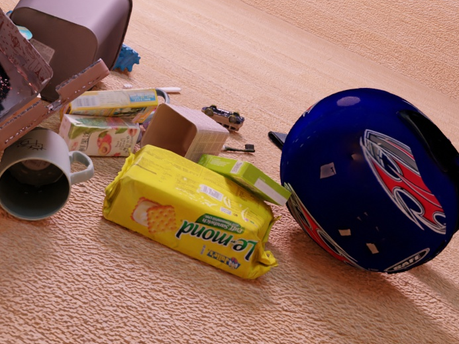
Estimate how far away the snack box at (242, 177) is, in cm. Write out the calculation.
Opposite edges: (205, 154), (288, 199)
Actual size ~ 14.1 cm
Apparent size = sqrt((288 - 205)**2 + (199 - 154)**2) = 94 px
Focal length ~ 610 px
Depth = focal length * actual size / apparent size = 610 * 14.1 / 94 = 91.5 cm
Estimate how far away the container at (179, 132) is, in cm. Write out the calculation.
Opposite edges: (150, 121), (224, 144)
Actual size ~ 12.7 cm
Apparent size = sqrt((224 - 150)**2 + (144 - 121)**2) = 77 px
Depth = focal length * actual size / apparent size = 610 * 12.7 / 77 = 100.6 cm
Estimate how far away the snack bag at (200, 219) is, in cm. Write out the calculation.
Opposite edges: (106, 187), (277, 264)
Actual size ~ 25.5 cm
Apparent size = sqrt((277 - 106)**2 + (264 - 187)**2) = 188 px
Depth = focal length * actual size / apparent size = 610 * 25.5 / 188 = 82.7 cm
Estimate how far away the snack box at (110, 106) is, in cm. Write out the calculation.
Opposite edges: (65, 109), (157, 106)
Actual size ~ 14.6 cm
Apparent size = sqrt((157 - 65)**2 + (109 - 106)**2) = 92 px
Depth = focal length * actual size / apparent size = 610 * 14.6 / 92 = 96.8 cm
